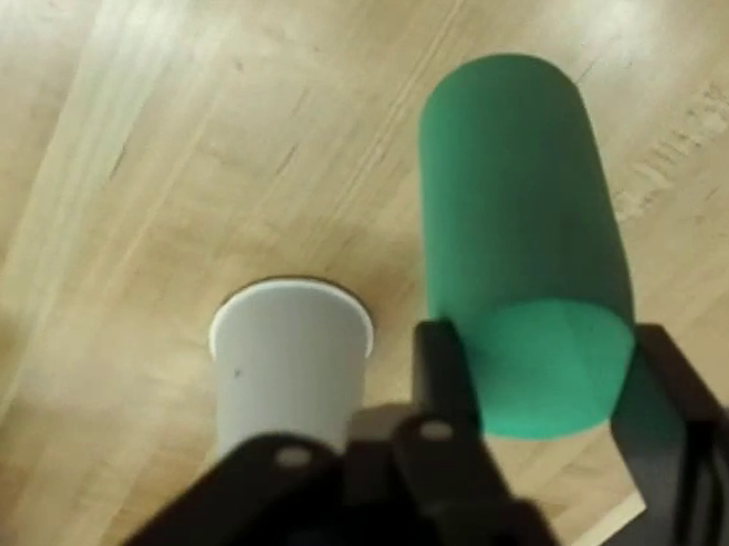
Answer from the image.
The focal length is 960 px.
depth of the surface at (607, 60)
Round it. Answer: 14 in
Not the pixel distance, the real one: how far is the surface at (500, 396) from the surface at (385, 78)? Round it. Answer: 9 in
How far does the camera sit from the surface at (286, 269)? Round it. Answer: 17 in
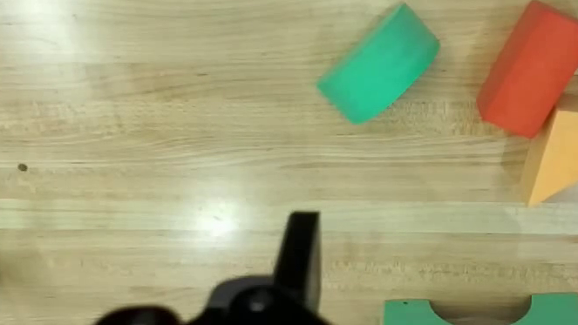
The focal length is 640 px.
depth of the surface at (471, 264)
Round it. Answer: 19 in
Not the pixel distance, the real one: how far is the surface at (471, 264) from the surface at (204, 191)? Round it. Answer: 8 in
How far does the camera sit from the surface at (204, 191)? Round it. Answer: 19 in
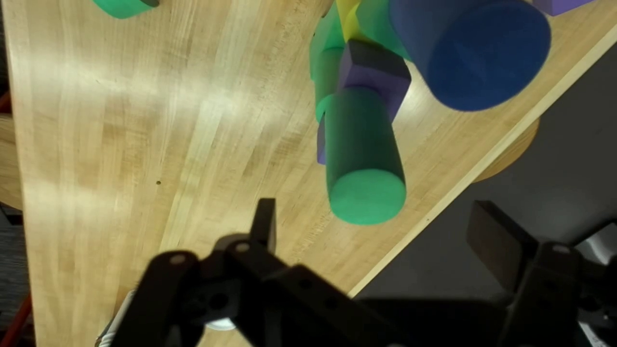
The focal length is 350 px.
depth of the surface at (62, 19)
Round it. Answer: 14 in
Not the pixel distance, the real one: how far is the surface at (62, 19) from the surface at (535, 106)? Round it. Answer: 22 in
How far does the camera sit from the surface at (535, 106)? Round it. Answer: 17 in
